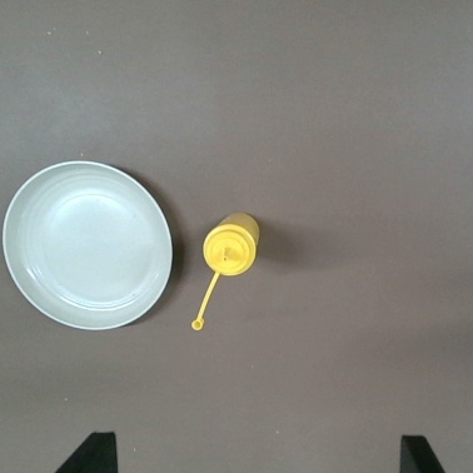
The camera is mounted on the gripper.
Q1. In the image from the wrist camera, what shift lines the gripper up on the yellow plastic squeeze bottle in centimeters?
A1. Approximately 4.2 centimeters left and 5.2 centimeters up.

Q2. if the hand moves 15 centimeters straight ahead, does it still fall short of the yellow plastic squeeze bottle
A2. Yes

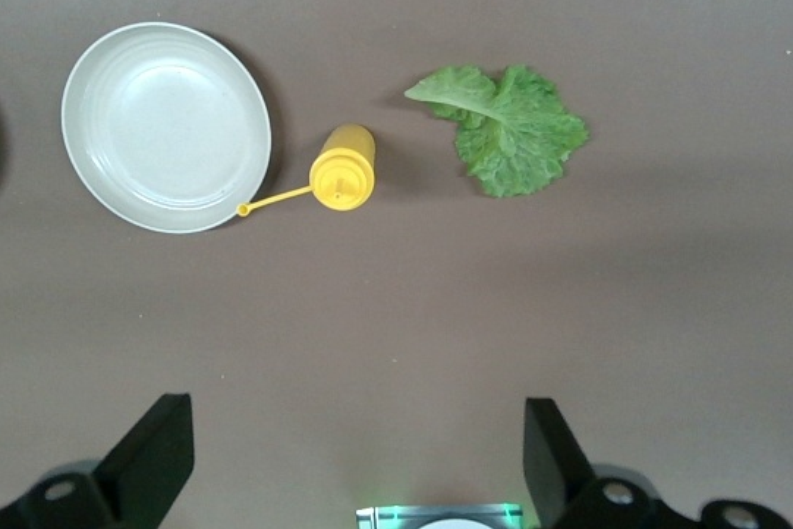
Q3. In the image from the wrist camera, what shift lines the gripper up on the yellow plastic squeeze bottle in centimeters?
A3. Approximately 2.8 centimeters left and 5.6 centimeters up.

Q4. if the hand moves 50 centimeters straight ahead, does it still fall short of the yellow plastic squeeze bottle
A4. No

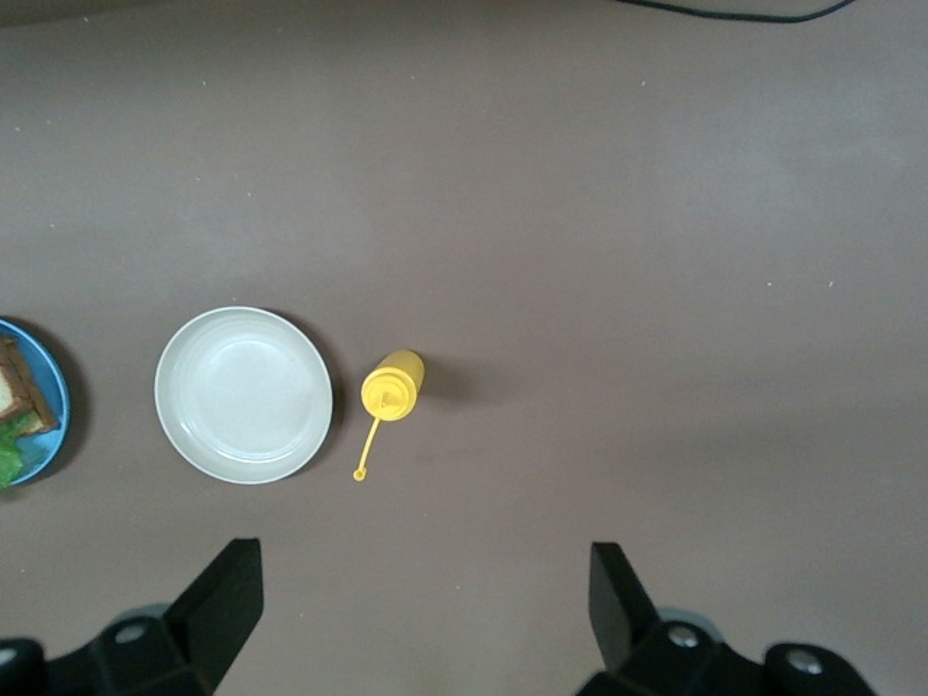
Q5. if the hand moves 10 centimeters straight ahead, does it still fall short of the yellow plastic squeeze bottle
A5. Yes

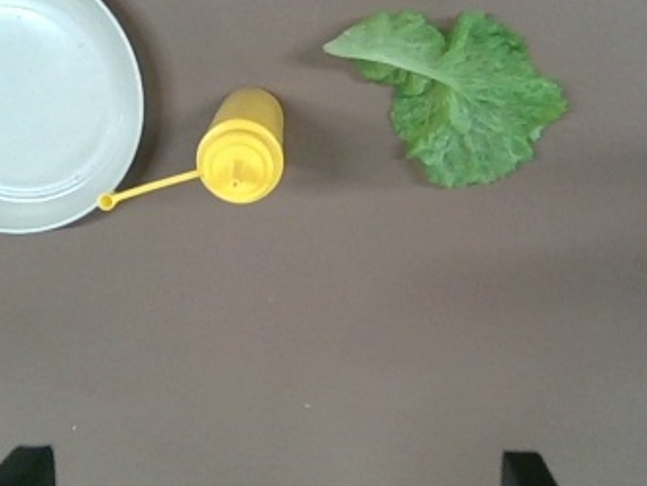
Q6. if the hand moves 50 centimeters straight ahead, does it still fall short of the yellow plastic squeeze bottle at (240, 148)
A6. No

